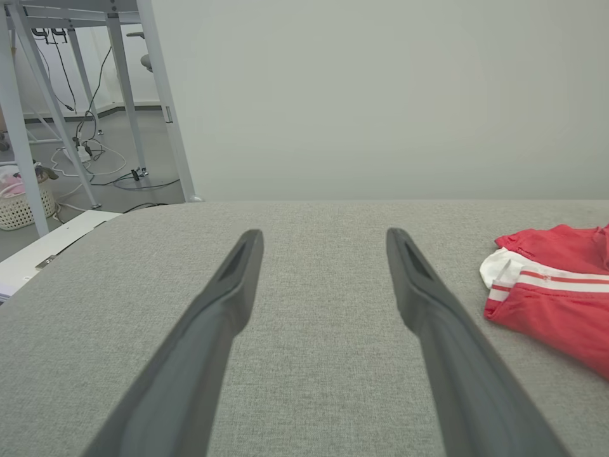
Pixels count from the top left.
> How far back from the lens is point x=4, y=282? Report lengths in cm. Tell me briefly.
Roughly 64 cm from the viewpoint.
> dist point x=219, y=148 to point x=396, y=378? Report lengths in cm. Tell me briefly.
61 cm
> depth from camera for point x=292, y=419
Report lengths in cm. Tell me briefly.
Around 20 cm.
> camera distance: point x=219, y=148 less than point x=396, y=378?
No.
> What depth does the camera see point x=54, y=51 at? Report lengths in cm. Tell me briefly.
It's 205 cm away.
